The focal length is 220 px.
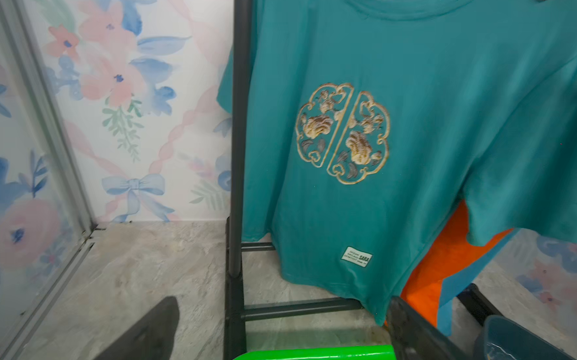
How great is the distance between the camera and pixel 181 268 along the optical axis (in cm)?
48.5

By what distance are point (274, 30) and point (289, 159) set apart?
183 millimetres

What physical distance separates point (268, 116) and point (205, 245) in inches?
14.23

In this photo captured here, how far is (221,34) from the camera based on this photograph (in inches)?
17.64

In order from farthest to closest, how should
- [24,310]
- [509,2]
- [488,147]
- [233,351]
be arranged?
1. [24,310]
2. [233,351]
3. [488,147]
4. [509,2]

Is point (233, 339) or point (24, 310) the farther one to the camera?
point (24, 310)

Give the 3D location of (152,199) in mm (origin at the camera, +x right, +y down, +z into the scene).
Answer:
(-365, 50, 581)

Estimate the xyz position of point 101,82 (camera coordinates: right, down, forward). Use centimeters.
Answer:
(-37.8, -18.5, 43.5)

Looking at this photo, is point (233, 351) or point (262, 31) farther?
point (233, 351)

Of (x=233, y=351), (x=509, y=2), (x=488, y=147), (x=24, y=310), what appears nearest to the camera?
(x=509, y=2)

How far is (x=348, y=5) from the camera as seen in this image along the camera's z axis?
0.27 meters

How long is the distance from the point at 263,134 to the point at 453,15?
0.28m

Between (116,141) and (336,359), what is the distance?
1.933 feet

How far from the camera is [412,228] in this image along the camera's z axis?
1.090 feet

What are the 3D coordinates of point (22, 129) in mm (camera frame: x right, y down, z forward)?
(-495, -88, 396)

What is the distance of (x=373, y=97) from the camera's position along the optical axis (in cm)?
29.8

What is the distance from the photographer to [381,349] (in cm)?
32.6

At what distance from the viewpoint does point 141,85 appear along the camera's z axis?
456mm

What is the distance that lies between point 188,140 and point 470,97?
53.1cm

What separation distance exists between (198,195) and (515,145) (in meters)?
0.62

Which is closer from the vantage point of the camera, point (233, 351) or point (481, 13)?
point (481, 13)

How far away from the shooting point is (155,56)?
438mm

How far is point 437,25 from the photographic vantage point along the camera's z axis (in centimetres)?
25.1
